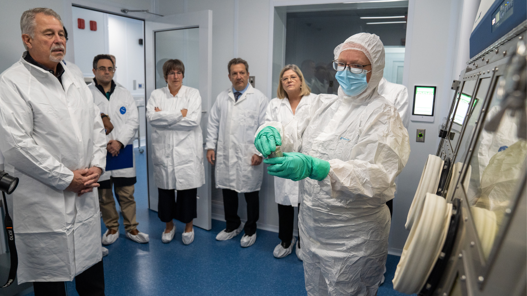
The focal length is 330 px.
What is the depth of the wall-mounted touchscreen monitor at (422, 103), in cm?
235.5
